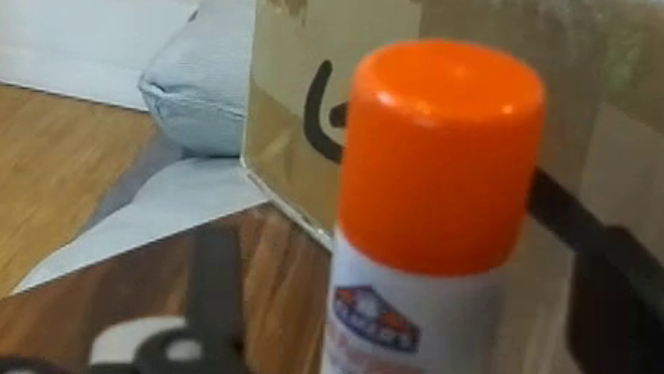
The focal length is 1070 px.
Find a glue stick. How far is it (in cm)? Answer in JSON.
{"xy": [445, 121], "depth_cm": 13.6}
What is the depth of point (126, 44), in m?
2.592
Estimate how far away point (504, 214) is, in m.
0.143
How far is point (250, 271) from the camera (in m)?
0.283
